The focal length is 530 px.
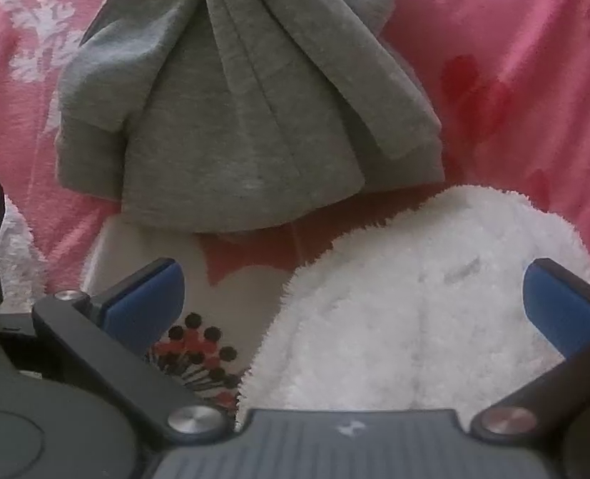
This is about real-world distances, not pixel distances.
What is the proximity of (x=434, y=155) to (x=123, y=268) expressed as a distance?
8.55 inches

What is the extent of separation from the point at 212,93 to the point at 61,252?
0.530ft

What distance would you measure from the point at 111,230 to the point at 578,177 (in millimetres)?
338

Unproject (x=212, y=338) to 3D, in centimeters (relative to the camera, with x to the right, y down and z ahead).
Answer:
(-5.5, 6.6, 34.9)

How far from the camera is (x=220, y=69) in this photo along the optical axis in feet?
0.98

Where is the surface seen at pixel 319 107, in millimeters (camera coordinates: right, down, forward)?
(13, -73, 290)

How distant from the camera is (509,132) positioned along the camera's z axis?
0.37m

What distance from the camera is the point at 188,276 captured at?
0.35 m

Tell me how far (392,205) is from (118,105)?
0.18 metres

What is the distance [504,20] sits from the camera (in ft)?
1.29

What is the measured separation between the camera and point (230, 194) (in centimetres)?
31.2

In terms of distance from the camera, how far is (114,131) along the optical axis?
0.31 m

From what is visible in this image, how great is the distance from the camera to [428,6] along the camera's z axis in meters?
0.40

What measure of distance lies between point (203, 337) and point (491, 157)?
0.776ft

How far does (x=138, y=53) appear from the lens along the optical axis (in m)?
0.30

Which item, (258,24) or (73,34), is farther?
(73,34)

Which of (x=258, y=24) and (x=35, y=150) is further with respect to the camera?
(x=35, y=150)

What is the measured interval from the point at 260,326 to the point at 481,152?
0.649ft

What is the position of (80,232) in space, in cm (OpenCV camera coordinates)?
(-15.2, -0.1, 35.9)

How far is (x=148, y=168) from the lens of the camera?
32.3 cm
